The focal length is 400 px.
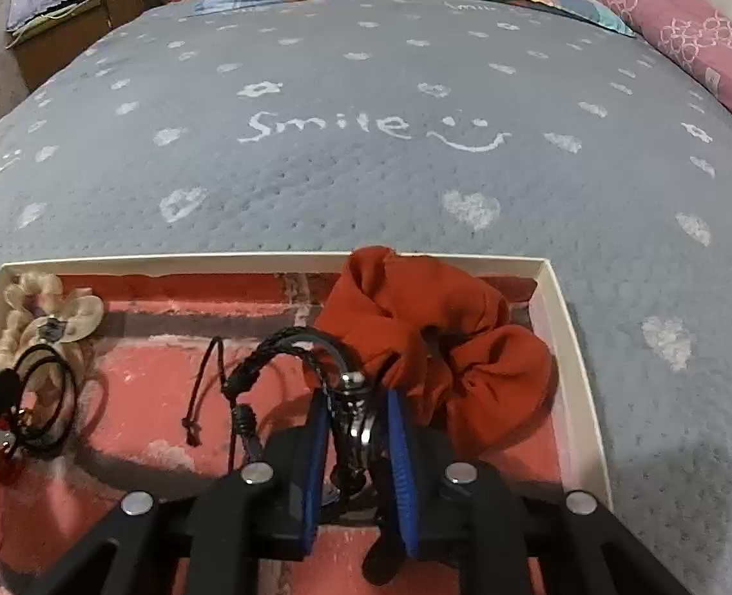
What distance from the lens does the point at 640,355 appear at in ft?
0.589

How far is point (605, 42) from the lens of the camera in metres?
0.660

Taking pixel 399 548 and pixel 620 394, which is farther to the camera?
pixel 620 394

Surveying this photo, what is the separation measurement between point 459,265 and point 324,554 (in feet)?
0.444

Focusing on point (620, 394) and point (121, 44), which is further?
point (121, 44)

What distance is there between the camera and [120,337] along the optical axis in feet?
0.609

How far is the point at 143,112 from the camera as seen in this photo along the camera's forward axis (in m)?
0.393

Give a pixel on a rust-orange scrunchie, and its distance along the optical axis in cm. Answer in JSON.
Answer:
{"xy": [457, 348], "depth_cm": 14.9}

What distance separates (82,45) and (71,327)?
5.156 feet

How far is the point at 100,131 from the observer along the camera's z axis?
14.67 inches

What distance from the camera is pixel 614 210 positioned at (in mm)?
256

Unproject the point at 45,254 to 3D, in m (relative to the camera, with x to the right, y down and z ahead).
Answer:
(-0.252, -0.034, 0.237)

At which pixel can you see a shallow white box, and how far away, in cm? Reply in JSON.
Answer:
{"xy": [561, 309], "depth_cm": 15.6}

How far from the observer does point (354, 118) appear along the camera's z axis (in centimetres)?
33.7

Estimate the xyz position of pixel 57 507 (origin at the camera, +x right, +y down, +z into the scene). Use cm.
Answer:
(-14.6, 10.0, 12.5)

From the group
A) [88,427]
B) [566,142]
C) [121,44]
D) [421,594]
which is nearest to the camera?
[421,594]

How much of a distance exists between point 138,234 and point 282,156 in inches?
4.99

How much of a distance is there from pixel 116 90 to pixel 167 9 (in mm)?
840

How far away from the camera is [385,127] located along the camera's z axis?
0.324 meters

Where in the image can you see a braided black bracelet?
(291, 345)
